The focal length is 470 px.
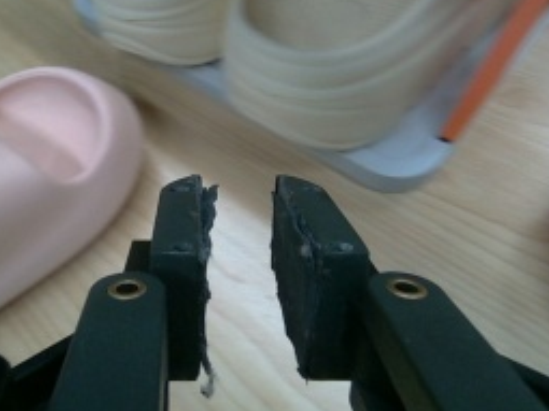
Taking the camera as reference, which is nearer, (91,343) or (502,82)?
(91,343)

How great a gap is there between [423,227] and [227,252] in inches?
3.26

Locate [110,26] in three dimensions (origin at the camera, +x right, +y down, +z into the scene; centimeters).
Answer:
(-8.1, -8.9, 22.0)

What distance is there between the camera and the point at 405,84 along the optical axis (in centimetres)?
19.3

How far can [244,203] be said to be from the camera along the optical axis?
0.215 m

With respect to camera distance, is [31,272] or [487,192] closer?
[31,272]

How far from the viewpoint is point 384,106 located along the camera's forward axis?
19.4 cm

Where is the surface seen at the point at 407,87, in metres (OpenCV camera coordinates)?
(0.052, -0.047, 0.195)

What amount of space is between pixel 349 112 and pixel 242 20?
0.183 ft

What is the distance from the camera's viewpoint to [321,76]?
17.5 cm

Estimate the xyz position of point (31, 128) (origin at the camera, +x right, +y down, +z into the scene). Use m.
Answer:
(-0.120, -0.038, 0.214)

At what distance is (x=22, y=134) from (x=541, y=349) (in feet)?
0.771

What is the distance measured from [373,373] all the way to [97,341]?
4.3 centimetres

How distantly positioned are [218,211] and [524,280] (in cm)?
12.4

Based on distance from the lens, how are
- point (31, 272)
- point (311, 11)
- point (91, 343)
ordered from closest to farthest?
1. point (91, 343)
2. point (31, 272)
3. point (311, 11)

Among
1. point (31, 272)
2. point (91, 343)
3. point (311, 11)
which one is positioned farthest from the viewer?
point (311, 11)

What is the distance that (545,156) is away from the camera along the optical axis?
8.83 inches

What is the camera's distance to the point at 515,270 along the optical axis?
0.198m

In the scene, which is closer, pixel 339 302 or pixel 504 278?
pixel 339 302

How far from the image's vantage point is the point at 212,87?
238 millimetres

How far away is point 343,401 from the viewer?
6.89 inches

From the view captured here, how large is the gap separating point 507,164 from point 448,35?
0.213 feet

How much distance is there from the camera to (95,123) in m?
0.202
